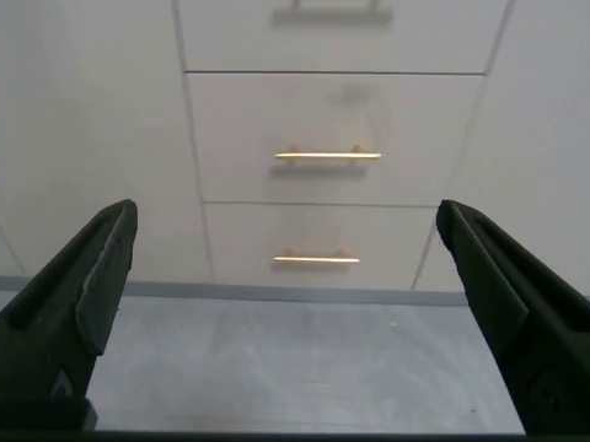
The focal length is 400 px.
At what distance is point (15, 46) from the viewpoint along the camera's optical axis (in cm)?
49.2

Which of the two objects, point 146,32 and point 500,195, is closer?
point 146,32

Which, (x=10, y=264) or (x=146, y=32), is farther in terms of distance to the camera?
(x=10, y=264)

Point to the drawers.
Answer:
(330, 135)

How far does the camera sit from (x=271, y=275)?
2.541 ft

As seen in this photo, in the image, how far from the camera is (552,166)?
0.642m

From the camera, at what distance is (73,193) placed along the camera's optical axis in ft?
2.115

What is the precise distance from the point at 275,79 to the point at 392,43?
15.2 cm

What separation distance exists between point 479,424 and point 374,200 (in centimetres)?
44.3

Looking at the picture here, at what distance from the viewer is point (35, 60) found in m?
0.505

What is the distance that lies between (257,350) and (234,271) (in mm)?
169

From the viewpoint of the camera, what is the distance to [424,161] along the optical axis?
62.2cm

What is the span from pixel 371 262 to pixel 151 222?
405 millimetres

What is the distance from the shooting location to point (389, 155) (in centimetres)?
61.3

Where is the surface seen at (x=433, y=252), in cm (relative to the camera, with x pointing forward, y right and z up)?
(74.7, 24.7, -5.7)

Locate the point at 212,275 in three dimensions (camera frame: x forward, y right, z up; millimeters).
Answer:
(774, -163, -107)

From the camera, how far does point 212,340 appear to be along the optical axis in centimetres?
80.5
